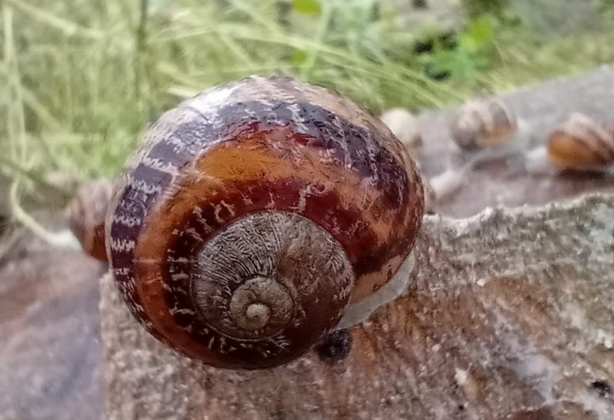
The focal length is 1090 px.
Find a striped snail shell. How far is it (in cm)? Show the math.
Pixel: (261, 219)
Edges: (123, 295), (398, 143)
Size in pixels = √((398 − 123)² + (295 − 143)²) = 314 px
Physical size ≈ 3.0 cm
Depth = focal length × physical size / size in pixels = 1090 × 3.0 / 314 = 10.4 cm
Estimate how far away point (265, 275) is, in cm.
10.3
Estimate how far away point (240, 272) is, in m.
0.102
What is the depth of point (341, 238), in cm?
10.4
